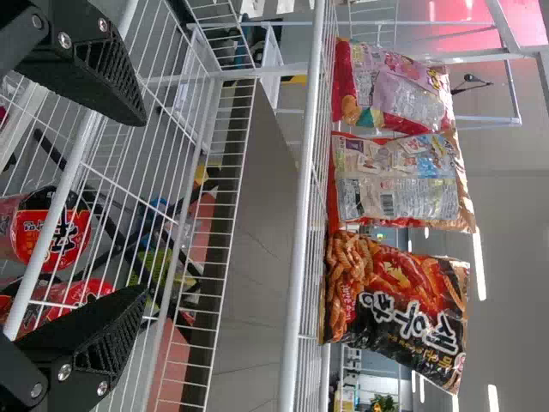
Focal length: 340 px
- 4000 millimetres: is the spot at (454, 39) farther than that from the camera?
a. No
b. Yes
- a. No
- Guess how far the spot at (512, 54) is from the lens.
a. 270 millimetres
b. 593 millimetres
c. 2858 millimetres
d. 1302 millimetres
- b. 593 millimetres
- The spot at (520, 52) is how far from the camera?
a. 1110 millimetres
b. 589 millimetres
c. 2090 millimetres
d. 3938 millimetres
- b. 589 millimetres
